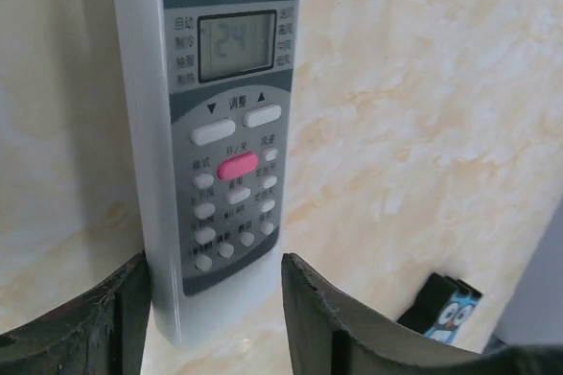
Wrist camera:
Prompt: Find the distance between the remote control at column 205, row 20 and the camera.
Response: Close to 3.8 in.

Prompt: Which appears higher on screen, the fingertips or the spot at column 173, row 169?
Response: The spot at column 173, row 169 is higher in the photo.

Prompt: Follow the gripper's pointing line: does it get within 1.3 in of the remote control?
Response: No

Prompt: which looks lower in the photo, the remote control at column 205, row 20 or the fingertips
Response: The fingertips are lower in the photo.

